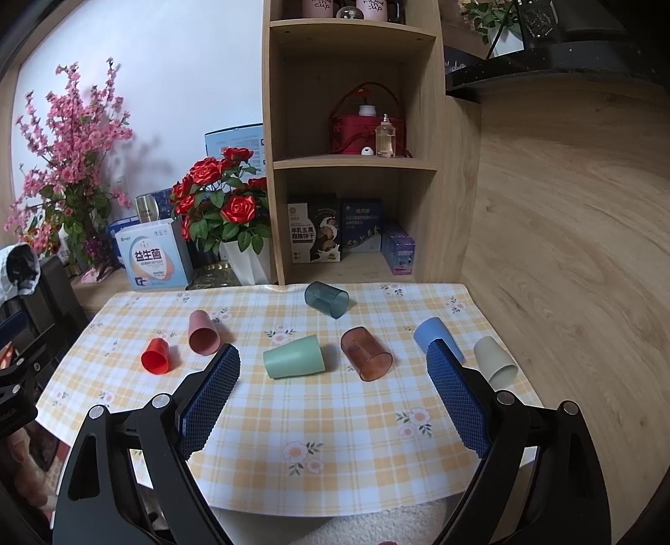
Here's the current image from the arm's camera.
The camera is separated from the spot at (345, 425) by 15.0 in.
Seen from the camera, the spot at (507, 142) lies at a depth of 17.1 in.
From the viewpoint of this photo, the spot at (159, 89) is 26.8 in away.
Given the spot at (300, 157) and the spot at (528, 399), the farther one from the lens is the spot at (300, 157).
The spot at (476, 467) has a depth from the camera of 11.0 in.
